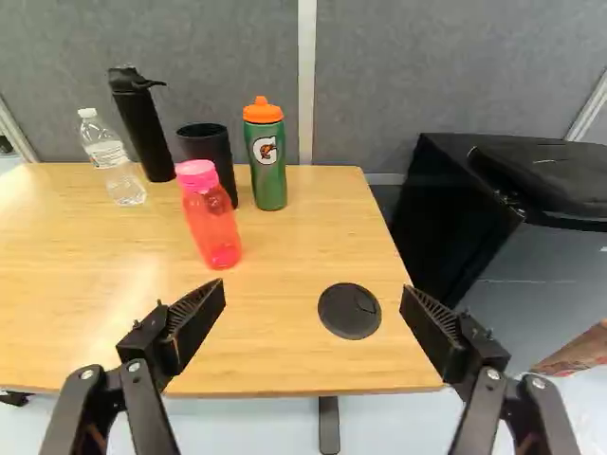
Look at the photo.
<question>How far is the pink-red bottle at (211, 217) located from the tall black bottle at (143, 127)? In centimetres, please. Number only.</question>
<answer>39.6</answer>
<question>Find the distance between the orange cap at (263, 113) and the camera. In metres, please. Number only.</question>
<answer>0.405</answer>
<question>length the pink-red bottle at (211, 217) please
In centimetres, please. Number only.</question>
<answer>18.3</answer>
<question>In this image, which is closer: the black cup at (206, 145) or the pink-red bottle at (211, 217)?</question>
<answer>pink-red bottle</answer>
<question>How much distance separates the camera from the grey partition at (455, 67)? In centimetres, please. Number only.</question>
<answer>59.4</answer>
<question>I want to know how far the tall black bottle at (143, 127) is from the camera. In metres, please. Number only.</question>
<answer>0.529</answer>
